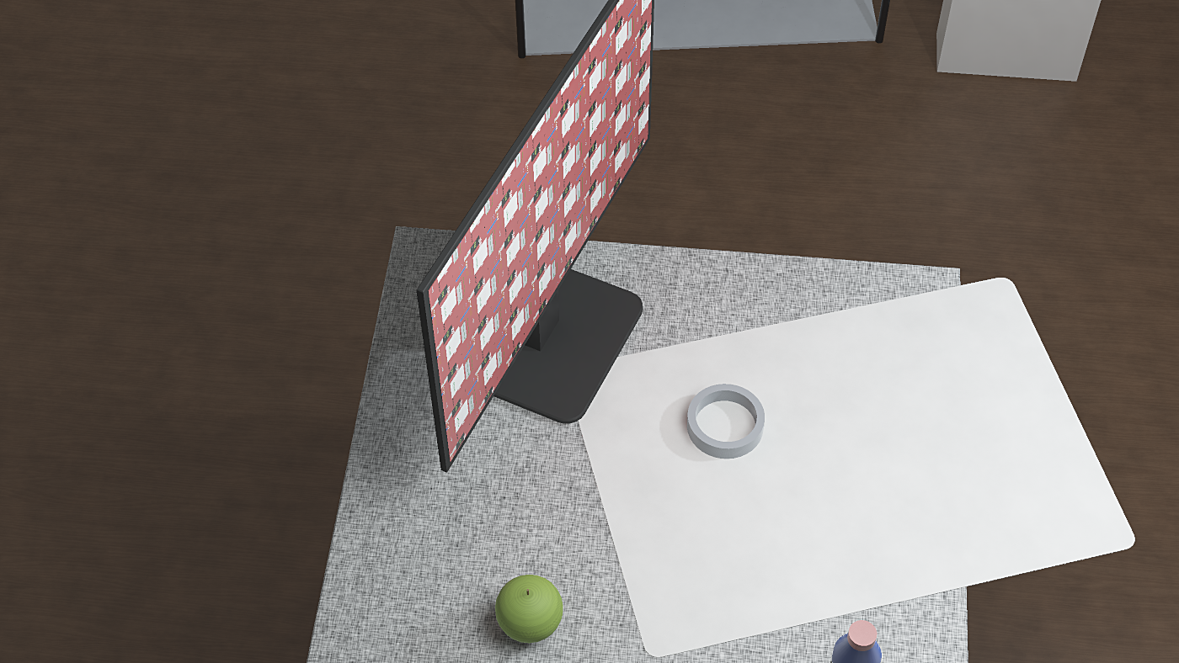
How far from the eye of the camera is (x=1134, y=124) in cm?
368.9

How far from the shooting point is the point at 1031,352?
7.794 feet

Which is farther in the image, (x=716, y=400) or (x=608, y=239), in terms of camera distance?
(x=608, y=239)

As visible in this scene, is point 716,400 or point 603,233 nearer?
point 716,400

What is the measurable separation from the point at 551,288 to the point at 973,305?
567 millimetres

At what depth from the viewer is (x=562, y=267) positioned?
90.20 inches

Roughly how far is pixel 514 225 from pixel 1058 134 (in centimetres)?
192.6

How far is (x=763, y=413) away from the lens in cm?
229.5

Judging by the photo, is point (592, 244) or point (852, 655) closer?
point (852, 655)

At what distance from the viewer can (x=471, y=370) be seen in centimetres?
210.1

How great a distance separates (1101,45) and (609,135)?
1885 mm

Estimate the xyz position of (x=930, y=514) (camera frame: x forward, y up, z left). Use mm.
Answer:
(2238, -221, -413)

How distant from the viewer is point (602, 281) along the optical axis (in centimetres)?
243.3

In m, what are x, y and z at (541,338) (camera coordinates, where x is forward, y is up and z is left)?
(2.351, -0.009, 0.061)

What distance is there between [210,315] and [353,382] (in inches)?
12.35

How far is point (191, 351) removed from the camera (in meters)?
3.38

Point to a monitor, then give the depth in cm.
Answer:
[540,245], 217.3 cm

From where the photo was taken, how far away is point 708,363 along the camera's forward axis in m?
2.37
